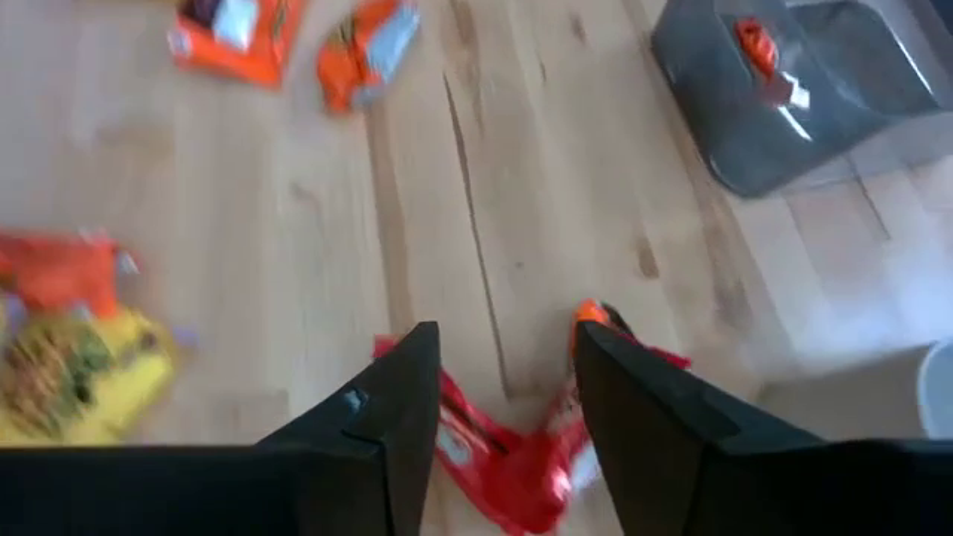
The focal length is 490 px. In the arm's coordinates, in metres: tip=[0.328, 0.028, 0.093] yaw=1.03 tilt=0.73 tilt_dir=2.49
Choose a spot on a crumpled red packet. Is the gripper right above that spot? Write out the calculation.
Crumpled red packet: at (507, 456)
Where the gripper would land: (473, 394)
Error right in the picture ~ 0.010 m
Error up in the picture ~ -0.024 m
Picture right, in the arm's axes = (cos(yaw), sin(yaw)) = (cos(1.03), sin(1.03)) = (0.515, 0.857)
Picture up, in the arm's axes = (-sin(yaw), cos(yaw)) = (-0.857, 0.515)
Move = error right * picture right + error up * picture up = 0.010 * (0.515, 0.857) + (-0.024) * (-0.857, 0.515) = (0.026, -0.004) m
Target = tip + move = (0.328, 0.028) + (0.026, -0.004) = (0.354, 0.024) m
Distance to move = sqrt(0.026**2 + (-0.004)**2) = 0.026 m
Lined up (within 0.02 m)? 0.026 >= 0.02, so no
